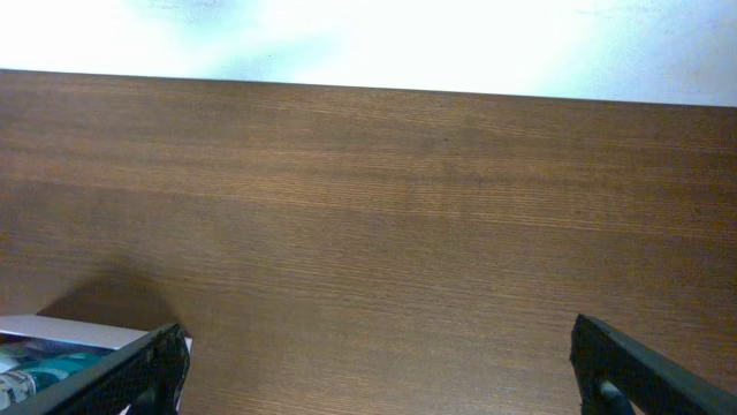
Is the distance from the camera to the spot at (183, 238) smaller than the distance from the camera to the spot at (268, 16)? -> Nope
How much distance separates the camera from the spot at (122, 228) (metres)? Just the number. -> 0.428
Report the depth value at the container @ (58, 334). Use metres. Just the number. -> 0.333
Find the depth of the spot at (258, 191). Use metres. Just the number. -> 0.422
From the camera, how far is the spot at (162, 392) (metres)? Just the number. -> 0.085
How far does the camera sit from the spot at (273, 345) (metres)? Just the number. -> 0.381
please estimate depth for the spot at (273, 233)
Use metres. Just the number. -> 0.409
